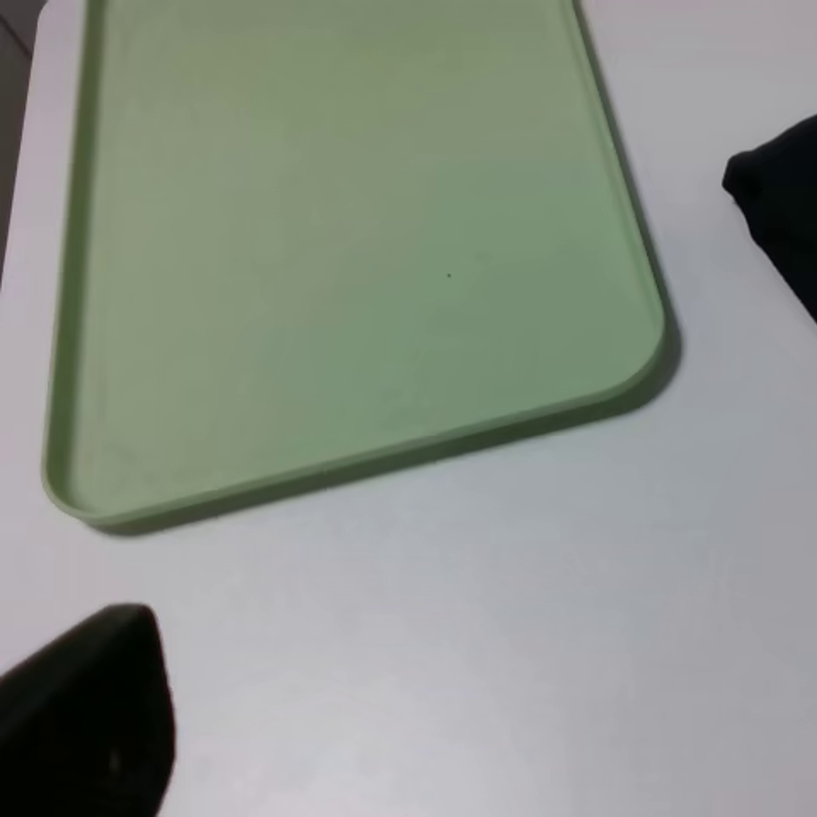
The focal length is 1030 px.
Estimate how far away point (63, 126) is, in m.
0.550
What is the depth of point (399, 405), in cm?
42.7
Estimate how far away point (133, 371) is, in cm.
45.8
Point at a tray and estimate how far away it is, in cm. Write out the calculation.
Location: (339, 237)
Edge pixels: (63, 266), (656, 266)
Size in the image = 656 - 63 = 593 px
Physical size ~ 27.7 cm
Distance = focal length * physical size / size in the image = 1030 * 27.7 / 593 = 48.1 cm
